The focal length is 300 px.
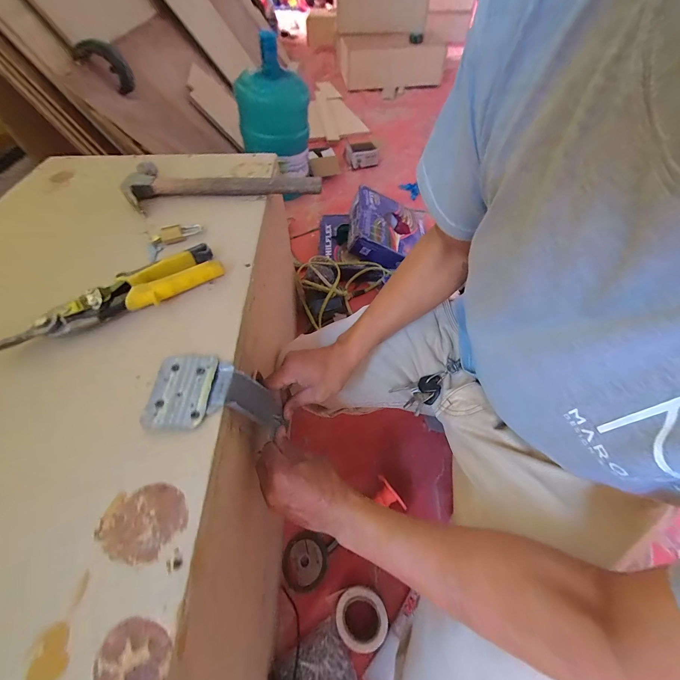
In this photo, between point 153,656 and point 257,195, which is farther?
point 257,195

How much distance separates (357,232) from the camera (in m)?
0.86

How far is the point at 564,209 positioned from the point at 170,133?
4.111ft

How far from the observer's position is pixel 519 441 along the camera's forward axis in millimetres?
346

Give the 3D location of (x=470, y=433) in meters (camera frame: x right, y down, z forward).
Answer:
(0.163, 0.117, 0.375)

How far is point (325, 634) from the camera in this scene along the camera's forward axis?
48.3 centimetres

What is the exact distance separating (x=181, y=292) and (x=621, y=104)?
1.338ft

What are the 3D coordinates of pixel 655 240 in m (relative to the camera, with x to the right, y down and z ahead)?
(0.157, -0.049, 0.149)

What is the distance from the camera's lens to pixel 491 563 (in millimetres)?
243

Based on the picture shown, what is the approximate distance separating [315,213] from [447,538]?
1167 mm

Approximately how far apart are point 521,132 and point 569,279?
102 mm

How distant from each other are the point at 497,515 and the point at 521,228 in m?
0.29

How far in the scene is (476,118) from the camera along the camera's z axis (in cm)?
22.8

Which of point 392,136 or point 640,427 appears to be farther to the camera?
point 392,136

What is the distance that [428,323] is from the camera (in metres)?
0.45

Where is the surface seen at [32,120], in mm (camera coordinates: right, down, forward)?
(-889, -635, 867)

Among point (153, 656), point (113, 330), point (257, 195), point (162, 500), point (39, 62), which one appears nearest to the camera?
point (153, 656)

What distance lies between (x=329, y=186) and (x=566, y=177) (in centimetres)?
123.0

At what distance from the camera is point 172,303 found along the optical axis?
14.50 inches

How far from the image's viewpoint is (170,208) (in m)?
0.50

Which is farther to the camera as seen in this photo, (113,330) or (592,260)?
(113,330)

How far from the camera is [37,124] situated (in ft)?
2.87

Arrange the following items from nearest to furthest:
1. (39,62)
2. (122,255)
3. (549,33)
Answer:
(549,33)
(122,255)
(39,62)
